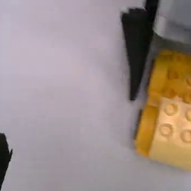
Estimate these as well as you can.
Q1. distance gripper fingertips→the pale yellow brick at 177,126? I need it in cm.
A1. 8.1 cm.

Q2. What distance along the pointing axis separates the jaws from the car at 181,73? I need it in cm.
A2. 9.6 cm.

Q3. The car at 181,73, left or right of the fingertips, and how much? I need it in cm.
A3. Right by 6.3 cm.

